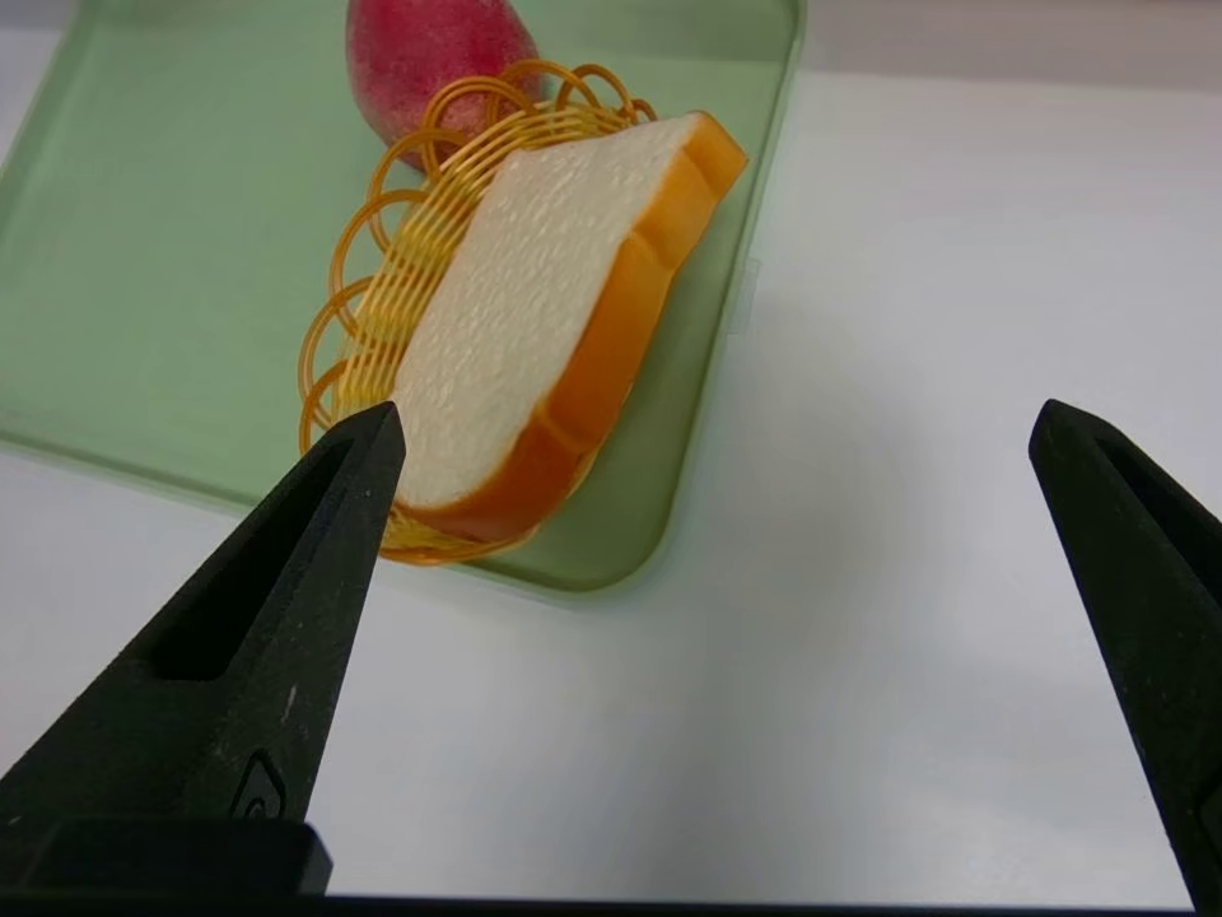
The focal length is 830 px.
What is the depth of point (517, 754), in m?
0.284
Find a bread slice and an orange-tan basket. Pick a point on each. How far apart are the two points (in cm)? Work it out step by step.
Bread slice: pixel (526, 348), depth ≈ 23.2 cm
Orange-tan basket: pixel (373, 307), depth ≈ 29.3 cm
Gap across the image ≈ 6.7 cm
Depth gap = 29.3 − 23.2 = 6.1 cm
Distance = √(gap across the image² + depth gap²) = √(6.7² + 6.1²) = 9.1 cm
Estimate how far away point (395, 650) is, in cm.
30.5
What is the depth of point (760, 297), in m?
0.306
